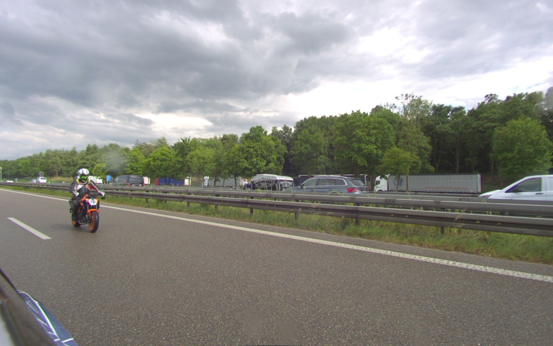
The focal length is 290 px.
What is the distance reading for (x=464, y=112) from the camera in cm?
5865

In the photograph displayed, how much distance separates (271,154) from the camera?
52279mm

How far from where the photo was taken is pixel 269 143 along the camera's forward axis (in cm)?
5017

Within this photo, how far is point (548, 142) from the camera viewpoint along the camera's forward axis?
88.2ft

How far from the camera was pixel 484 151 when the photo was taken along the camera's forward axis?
70.2m

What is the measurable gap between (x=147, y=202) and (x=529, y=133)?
35157 millimetres

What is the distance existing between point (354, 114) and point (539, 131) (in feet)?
66.7

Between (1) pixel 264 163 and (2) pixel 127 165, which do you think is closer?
(1) pixel 264 163

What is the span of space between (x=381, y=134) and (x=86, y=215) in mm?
38611

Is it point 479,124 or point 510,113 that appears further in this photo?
point 479,124

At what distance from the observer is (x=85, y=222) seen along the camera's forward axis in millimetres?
8134

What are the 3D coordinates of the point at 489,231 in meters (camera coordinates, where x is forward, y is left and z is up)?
(6.18, -4.67, -1.24)

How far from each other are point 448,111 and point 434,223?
7228cm

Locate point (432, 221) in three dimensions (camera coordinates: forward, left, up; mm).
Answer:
(6167, -3433, -1033)

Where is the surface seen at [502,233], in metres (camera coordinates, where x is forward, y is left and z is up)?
(6.16, -4.94, -1.27)

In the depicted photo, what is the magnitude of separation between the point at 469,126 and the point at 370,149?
34.4 m

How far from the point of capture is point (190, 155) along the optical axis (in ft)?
216

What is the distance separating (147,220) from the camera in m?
9.86

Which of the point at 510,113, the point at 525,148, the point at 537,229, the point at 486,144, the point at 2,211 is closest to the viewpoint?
the point at 537,229

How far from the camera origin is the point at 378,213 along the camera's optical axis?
22.9 feet

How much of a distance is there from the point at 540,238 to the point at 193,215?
33.0 ft

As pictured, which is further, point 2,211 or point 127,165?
point 127,165

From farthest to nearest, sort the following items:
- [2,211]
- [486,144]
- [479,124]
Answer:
1. [486,144]
2. [479,124]
3. [2,211]
